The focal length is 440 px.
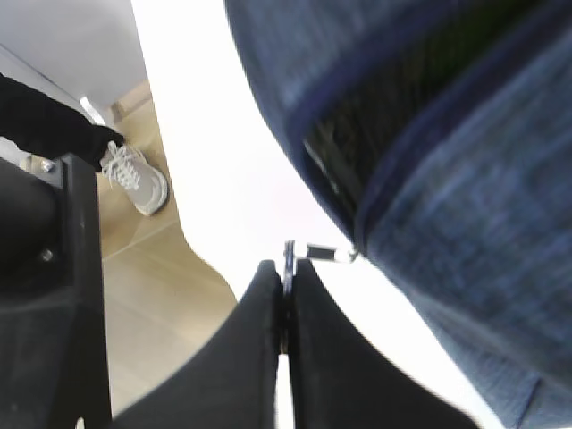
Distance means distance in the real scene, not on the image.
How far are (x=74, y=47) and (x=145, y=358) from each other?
78.3 cm

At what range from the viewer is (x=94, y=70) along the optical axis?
3.857 feet

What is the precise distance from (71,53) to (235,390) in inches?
48.92

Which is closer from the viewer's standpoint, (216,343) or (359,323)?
(216,343)

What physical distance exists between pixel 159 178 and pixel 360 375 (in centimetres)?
99.6

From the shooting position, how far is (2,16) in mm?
985

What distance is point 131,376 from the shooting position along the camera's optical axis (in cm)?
104.1

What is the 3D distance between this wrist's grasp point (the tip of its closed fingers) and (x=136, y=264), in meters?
1.104

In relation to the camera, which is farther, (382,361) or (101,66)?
(101,66)

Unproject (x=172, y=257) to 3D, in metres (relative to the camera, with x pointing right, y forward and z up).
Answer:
(-0.288, 1.089, -0.149)

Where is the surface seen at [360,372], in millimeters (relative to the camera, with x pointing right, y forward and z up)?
(11, 69, -27)

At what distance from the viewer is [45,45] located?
3.518ft

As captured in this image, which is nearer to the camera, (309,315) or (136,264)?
(309,315)

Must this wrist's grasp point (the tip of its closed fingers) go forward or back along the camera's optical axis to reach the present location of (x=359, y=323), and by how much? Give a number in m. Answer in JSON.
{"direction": "forward", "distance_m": 0.098}

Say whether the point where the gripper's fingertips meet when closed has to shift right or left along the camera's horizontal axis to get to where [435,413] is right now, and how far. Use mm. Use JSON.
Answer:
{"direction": "right", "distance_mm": 20}

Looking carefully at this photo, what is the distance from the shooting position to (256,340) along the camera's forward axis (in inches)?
3.11

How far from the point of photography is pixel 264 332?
0.082m

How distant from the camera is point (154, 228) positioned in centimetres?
114.4

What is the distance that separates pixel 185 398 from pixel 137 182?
3.179 ft

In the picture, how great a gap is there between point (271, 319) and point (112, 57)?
4.059 ft

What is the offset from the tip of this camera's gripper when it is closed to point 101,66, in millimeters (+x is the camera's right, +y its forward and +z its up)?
(-496, 1055, 374)

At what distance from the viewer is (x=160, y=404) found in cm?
6.0

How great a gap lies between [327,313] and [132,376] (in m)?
1.096

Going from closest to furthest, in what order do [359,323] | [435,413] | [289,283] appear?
[435,413] → [289,283] → [359,323]

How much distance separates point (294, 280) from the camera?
103mm

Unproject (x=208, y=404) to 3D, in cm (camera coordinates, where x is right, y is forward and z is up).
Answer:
(-1.1, 6.0, -2.8)

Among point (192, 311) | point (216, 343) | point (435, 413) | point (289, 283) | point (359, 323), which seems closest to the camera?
point (435, 413)
